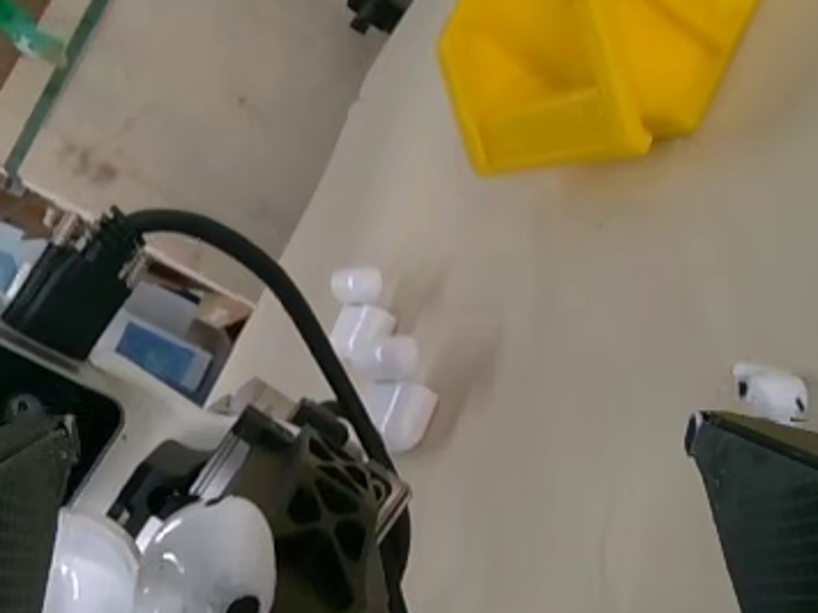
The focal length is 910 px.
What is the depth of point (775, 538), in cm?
8.5
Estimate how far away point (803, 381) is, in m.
0.272
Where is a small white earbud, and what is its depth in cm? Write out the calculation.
Pixel: (770, 390)
Endpoints: (737, 383), (807, 404)
Size in the image = √((807 - 737)² + (404 - 383)²) = 73 px
Real size ≈ 2.0 cm
Distance from the camera = focal length · real size / size in the image = 910 · 2.0 / 73 = 24.9 cm
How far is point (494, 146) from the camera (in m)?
0.448
